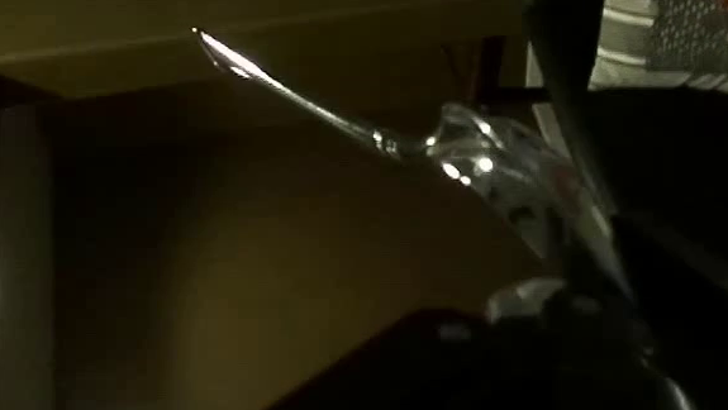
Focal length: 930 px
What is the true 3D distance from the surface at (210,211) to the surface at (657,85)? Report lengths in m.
~2.19 m
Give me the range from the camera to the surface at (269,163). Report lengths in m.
~3.71 m
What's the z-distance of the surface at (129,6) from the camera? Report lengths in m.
~2.04 m
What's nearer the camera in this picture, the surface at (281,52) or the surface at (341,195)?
the surface at (281,52)
